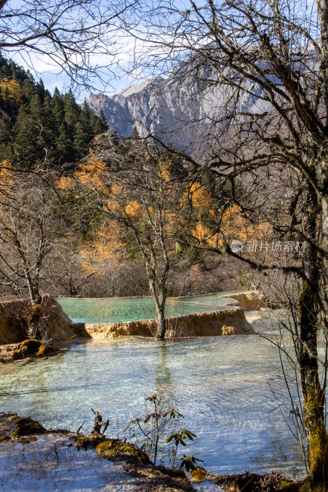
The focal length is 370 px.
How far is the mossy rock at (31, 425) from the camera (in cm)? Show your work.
Edges: (12, 434), (46, 429)
Actual size ≈ 32.0 cm
Apparent size = √((46 − 12)² + (434 − 429)²) = 34 px
Depth = focal length × actual size ÷ apparent size = 370 × 32.0 ÷ 34 = 348.2 cm
